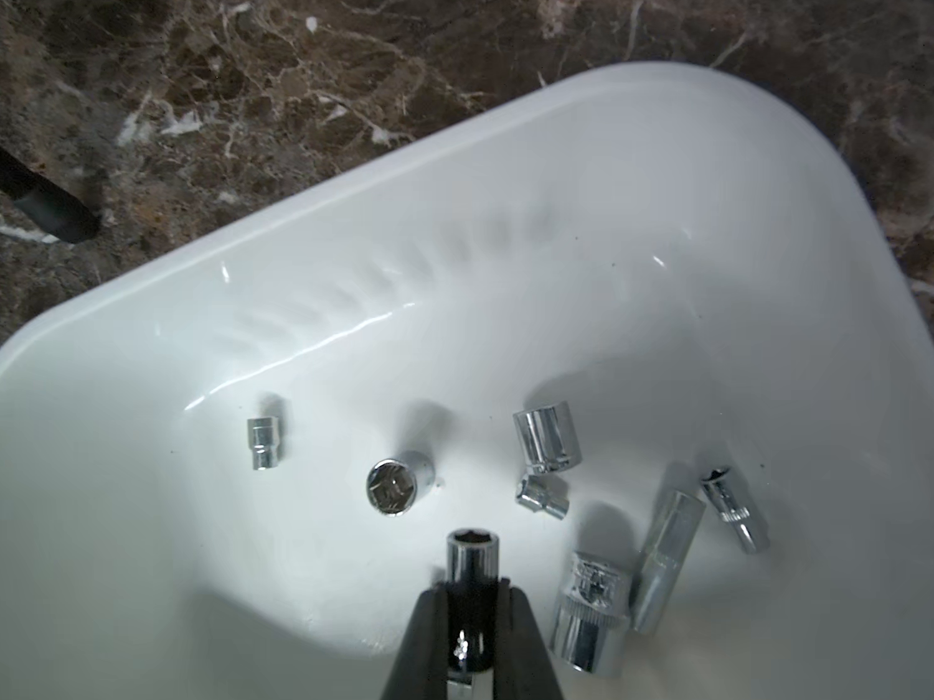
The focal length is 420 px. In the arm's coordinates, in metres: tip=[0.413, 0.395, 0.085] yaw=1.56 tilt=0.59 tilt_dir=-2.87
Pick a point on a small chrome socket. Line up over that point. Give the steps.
Small chrome socket: pixel (472, 561)
Going straight down, the gripper lands at: (468, 603)
Offset right in the image: about 0.002 m
Offset up in the image: about 0.011 m
Image right, in the arm's axes = (cos(yaw), sin(yaw)) = (cos(1.56), sin(1.56)) = (0.011, 1.000)
Image up, in the arm's axes = (-sin(yaw), cos(yaw)) = (-1.000, 0.011)
Move = offset right * image right + offset up * image up = 0.002 * (0.011, 1.000) + 0.011 * (-1.000, 0.011) = (-0.011, 0.002) m
Target = tip + move = (0.413, 0.395) + (-0.011, 0.002) = (0.402, 0.397) m
Length of the move = sqrt((-0.011)^2 + 0.002^2) = 0.011 m
Lined up before moving (within 0.02 m)? 0.011 < 0.02, so yes
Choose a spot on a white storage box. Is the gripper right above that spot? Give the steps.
White storage box: pixel (520, 241)
Going straight down, the gripper lands at: (468, 603)
Offset right in the image: about 0.009 m
Offset up in the image: about 0.097 m
Image right, in the arm's axes = (cos(yaw), sin(yaw)) = (cos(1.56), sin(1.56)) = (0.011, 1.000)
Image up, in the arm's axes = (-sin(yaw), cos(yaw)) = (-1.000, 0.011)
Move = offset right * image right + offset up * image up = 0.009 * (0.011, 1.000) + 0.097 * (-1.000, 0.011) = (-0.097, 0.010) m
Target = tip + move = (0.413, 0.395) + (-0.097, 0.010) = (0.316, 0.405) m
Length of the move = sqrt((-0.097)^2 + 0.010^2) = 0.098 m
Lined up (within 0.02 m)? 0.098 >= 0.02, so no
